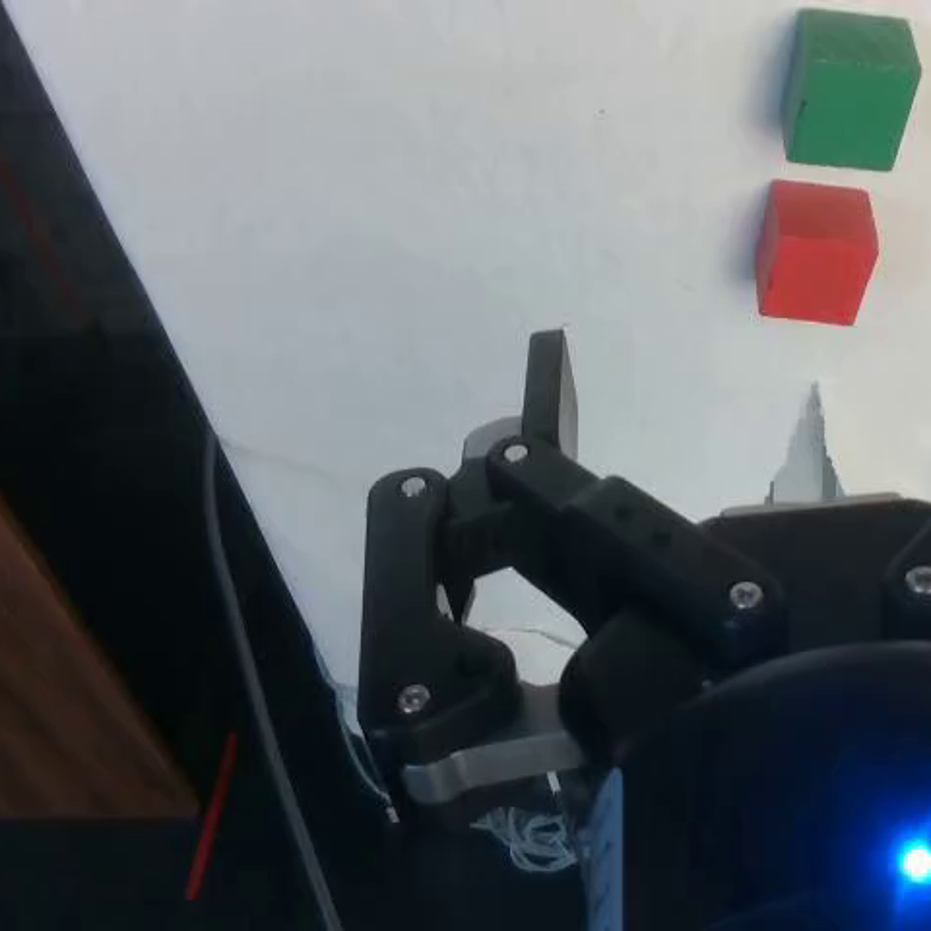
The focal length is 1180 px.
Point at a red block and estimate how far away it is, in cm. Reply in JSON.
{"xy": [817, 251], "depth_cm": 56.3}
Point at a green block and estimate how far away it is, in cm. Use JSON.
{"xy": [852, 88], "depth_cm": 50.3}
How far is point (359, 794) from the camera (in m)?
1.172
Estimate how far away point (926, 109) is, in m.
0.565
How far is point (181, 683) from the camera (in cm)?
129.3
